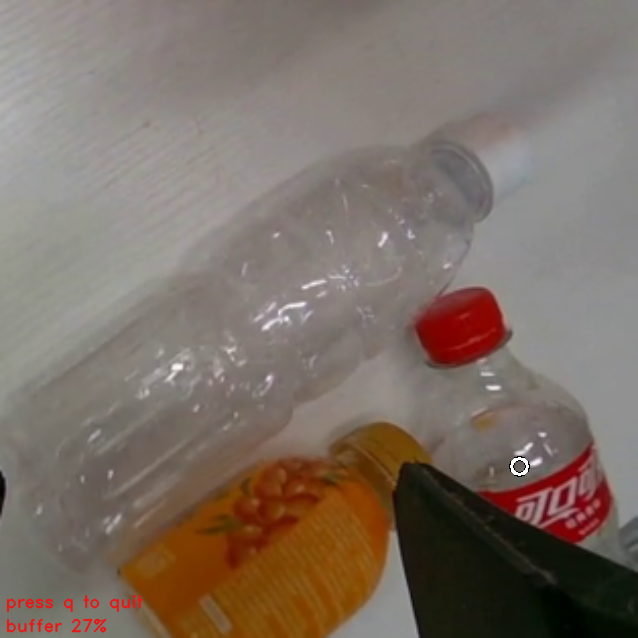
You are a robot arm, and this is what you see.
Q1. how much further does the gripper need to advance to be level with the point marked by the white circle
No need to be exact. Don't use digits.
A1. Two inches

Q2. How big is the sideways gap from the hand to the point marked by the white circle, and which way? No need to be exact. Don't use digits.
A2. Right four inches

